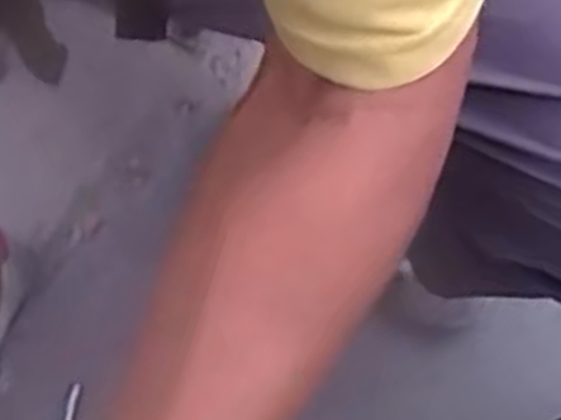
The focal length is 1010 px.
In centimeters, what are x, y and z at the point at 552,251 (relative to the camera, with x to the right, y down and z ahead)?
(12.7, 1.9, 49.2)

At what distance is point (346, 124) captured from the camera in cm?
35.1

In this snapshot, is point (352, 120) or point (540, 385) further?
point (540, 385)

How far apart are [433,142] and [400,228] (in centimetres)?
3.4

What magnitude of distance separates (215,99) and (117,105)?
8.8 cm

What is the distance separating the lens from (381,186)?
13.82 inches

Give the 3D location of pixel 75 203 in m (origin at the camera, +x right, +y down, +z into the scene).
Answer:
(-0.177, -0.006, 0.860)

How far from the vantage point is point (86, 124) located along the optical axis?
0.88 meters

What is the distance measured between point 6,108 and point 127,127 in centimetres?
10.7

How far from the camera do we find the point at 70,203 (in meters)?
0.86

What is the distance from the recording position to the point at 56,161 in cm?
86.4

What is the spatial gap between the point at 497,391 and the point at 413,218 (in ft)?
1.86

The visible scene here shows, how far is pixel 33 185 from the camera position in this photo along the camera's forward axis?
0.86m

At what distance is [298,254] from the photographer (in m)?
0.35

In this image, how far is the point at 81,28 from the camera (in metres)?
0.89

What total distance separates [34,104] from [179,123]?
12.8 centimetres

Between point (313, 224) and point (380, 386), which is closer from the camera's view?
point (313, 224)

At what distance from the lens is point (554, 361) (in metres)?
0.94

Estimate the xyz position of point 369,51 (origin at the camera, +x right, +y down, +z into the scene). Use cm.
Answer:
(2.8, -5.1, 32.6)

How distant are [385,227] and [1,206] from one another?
22.87 inches

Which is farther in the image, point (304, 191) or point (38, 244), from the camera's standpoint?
point (38, 244)
